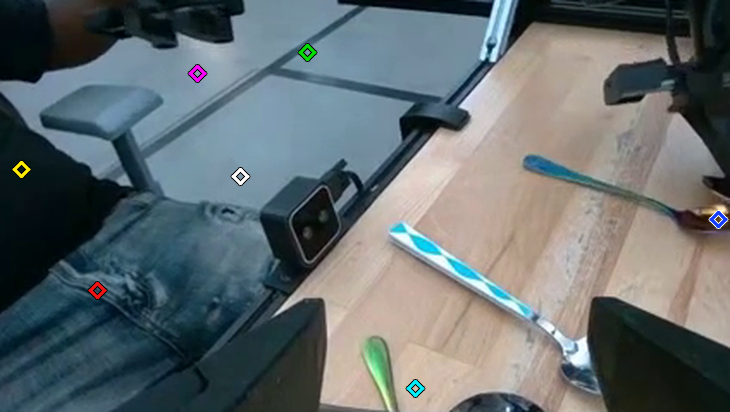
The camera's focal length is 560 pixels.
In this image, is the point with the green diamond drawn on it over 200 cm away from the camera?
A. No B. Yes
B.
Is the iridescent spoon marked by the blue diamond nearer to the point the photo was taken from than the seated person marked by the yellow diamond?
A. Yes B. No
A.
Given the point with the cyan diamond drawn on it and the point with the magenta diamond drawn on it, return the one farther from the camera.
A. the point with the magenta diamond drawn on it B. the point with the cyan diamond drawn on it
A.
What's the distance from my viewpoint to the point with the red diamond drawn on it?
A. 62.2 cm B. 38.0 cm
A.
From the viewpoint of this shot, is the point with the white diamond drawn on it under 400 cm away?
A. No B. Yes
B.
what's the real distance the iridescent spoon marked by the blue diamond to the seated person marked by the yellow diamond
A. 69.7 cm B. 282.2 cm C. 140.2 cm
A.
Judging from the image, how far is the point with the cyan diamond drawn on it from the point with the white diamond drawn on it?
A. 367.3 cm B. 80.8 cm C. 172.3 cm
C.
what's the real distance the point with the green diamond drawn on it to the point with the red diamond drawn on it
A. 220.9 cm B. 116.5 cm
A.
